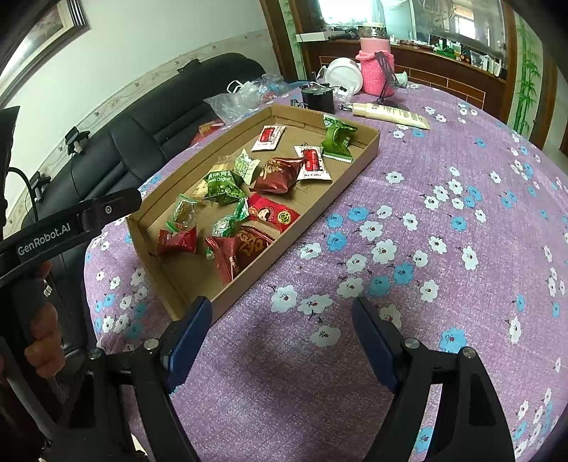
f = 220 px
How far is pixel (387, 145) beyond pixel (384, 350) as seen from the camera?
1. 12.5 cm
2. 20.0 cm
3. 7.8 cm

2

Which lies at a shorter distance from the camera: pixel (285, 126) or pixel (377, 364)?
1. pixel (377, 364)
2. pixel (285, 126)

1

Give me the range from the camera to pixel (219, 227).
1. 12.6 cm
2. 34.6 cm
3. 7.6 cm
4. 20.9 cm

4

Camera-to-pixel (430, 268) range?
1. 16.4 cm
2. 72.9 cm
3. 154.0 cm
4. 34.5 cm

1

